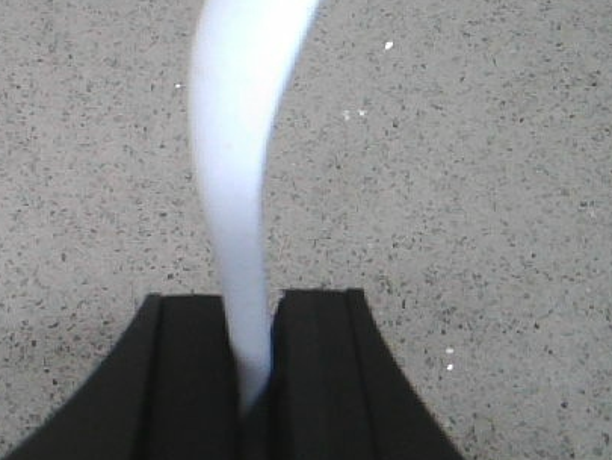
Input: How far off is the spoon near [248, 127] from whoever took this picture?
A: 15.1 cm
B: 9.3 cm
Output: B: 9.3 cm
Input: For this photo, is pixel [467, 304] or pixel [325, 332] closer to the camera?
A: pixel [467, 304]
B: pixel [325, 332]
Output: B: pixel [325, 332]
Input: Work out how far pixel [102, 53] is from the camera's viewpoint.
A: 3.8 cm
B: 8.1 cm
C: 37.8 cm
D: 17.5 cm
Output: C: 37.8 cm
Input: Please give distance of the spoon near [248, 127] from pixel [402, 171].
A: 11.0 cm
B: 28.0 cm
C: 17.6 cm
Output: B: 28.0 cm
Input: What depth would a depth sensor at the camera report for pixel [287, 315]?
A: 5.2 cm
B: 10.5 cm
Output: B: 10.5 cm
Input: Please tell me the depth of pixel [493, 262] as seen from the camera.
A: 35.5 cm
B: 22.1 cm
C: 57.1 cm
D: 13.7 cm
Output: A: 35.5 cm
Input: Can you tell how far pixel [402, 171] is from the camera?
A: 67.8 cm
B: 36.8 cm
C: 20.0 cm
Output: B: 36.8 cm
